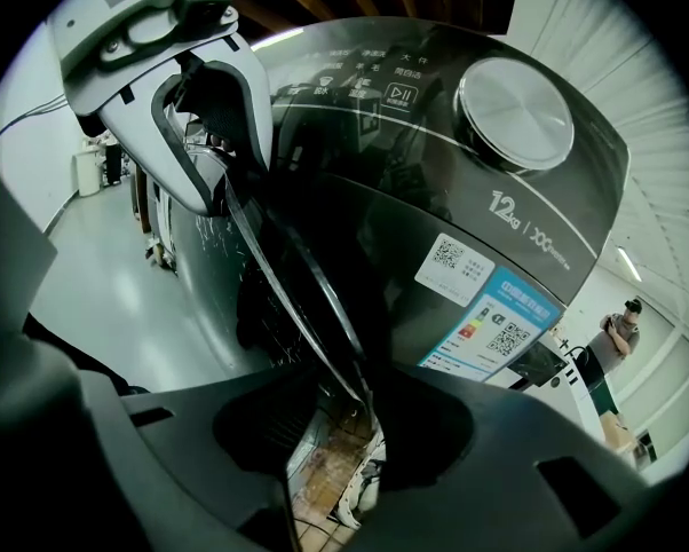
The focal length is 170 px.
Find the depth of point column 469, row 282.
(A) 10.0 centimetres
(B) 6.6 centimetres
(A) 10.0 centimetres
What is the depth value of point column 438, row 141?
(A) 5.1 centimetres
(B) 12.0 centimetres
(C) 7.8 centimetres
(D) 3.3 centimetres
(C) 7.8 centimetres
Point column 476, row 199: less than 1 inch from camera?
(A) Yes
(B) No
(B) No
